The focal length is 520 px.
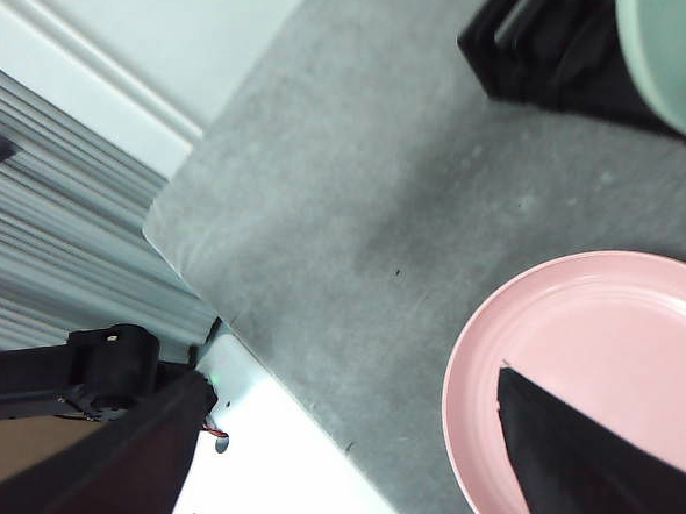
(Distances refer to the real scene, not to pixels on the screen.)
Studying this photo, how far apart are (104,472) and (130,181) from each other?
151.5 centimetres

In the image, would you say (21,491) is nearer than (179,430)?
Yes

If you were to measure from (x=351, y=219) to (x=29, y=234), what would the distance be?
1131 millimetres

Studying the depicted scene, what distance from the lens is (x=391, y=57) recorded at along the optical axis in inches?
24.91

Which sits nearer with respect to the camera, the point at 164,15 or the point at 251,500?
the point at 251,500

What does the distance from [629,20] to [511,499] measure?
0.289 meters

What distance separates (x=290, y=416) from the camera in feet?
1.598

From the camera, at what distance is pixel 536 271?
14.56 inches

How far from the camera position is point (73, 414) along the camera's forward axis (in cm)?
45.7

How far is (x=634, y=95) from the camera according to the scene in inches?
15.97

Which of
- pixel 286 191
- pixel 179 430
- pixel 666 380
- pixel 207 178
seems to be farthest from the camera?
pixel 207 178

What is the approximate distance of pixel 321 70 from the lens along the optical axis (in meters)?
0.711

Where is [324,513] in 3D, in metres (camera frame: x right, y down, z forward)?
(-0.015, 0.208, 0.425)

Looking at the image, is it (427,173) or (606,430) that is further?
(427,173)

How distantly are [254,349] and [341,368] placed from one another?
0.121m

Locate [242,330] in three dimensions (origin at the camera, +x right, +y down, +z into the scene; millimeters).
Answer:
(-111, 81, 578)

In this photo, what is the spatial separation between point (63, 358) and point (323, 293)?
0.775 ft

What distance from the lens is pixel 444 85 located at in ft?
1.829

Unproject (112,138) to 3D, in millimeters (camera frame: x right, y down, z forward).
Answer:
(-607, -311, 1398)

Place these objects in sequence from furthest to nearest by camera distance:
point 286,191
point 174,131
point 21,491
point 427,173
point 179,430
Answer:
point 174,131 → point 286,191 → point 427,173 → point 179,430 → point 21,491

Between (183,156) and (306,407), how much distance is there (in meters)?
1.217

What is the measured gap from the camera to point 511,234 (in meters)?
0.433

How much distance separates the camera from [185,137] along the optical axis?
151.7cm
